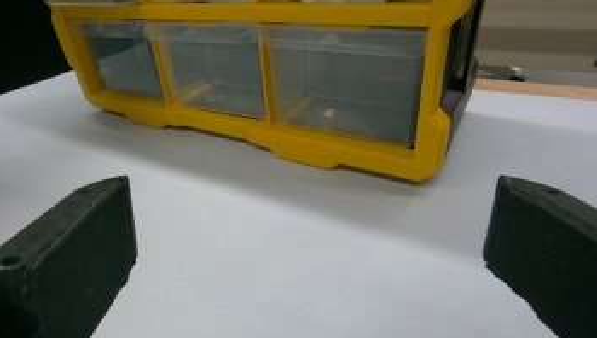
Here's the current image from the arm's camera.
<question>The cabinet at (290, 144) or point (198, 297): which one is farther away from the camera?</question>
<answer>the cabinet at (290, 144)</answer>
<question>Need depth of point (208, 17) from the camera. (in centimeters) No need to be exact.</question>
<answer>28 cm</answer>
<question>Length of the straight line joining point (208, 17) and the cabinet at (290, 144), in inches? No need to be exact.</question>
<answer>5 in</answer>
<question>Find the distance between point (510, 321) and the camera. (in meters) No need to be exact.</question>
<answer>0.17 m</answer>
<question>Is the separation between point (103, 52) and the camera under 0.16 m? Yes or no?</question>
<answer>no</answer>
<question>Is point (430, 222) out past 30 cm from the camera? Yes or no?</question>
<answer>no</answer>
